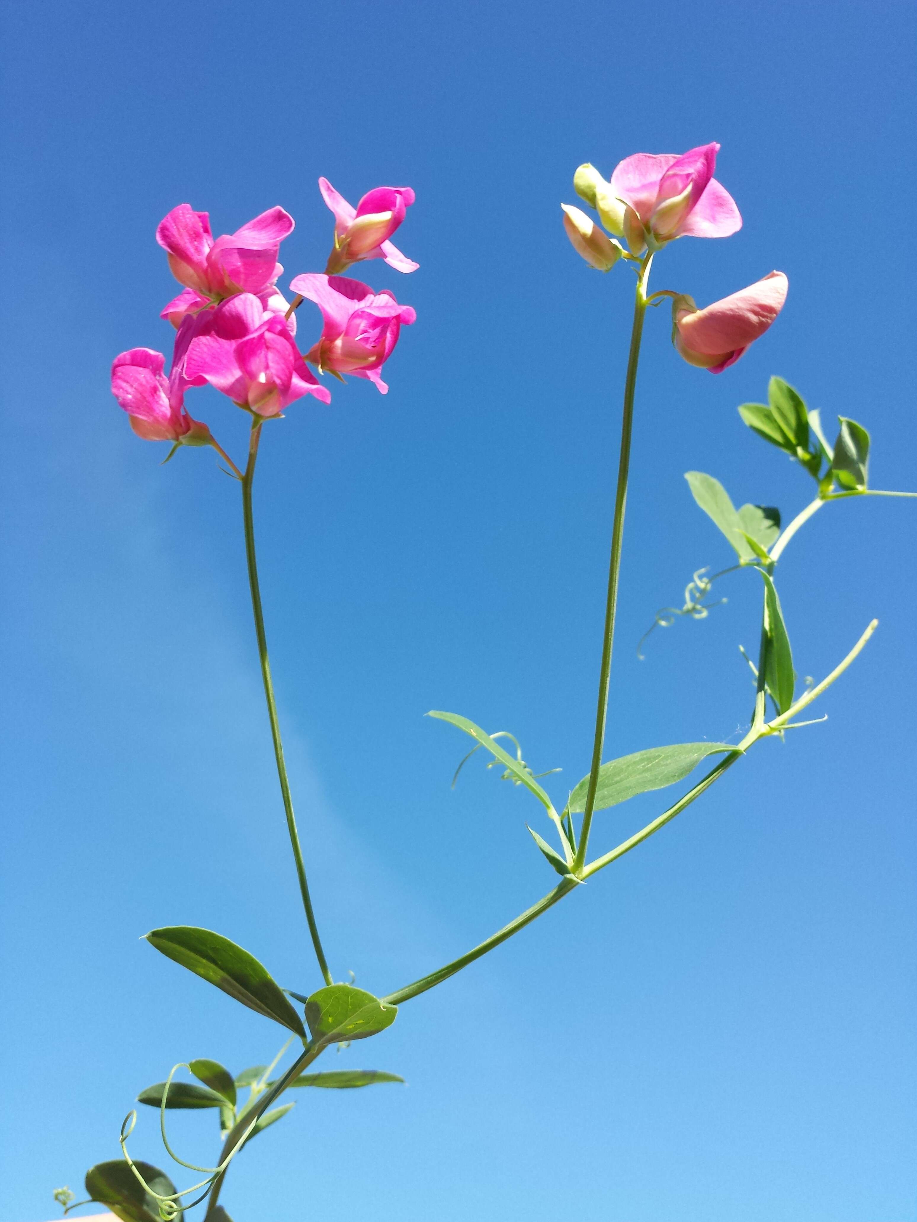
What's the biggest dimension of the flower cluster at pixel 263,318 (inches)? Just the number.
1.5
camera to the pink flower at pixel 247,357 distance pls
(in inches) Just the number.
4.7
The flower cluster at pixel 263,318 is how far from the camera (inches)? Just the number.
4.8
What does the small green leaflet at pixel 643,772 measure lengthwise (inches)? Just the number.
0.8
If you measured the pink flower with white center at pixel 662,198 with a tape, what would you get along its longest side (inches)? Just the number.
0.7
